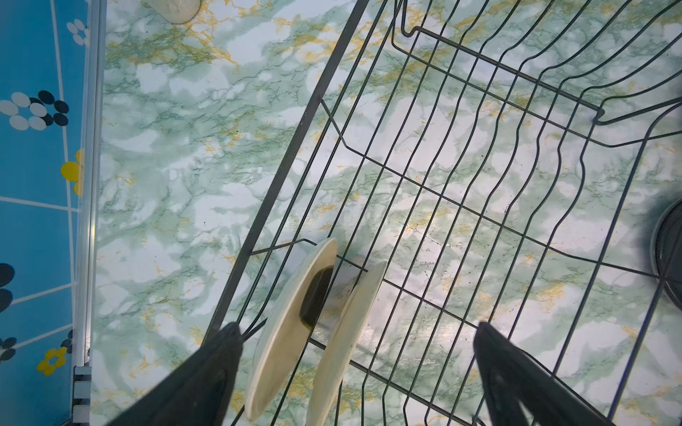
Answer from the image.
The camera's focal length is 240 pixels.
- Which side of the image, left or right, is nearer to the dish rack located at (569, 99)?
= right
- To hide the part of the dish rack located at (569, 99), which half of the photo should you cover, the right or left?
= right
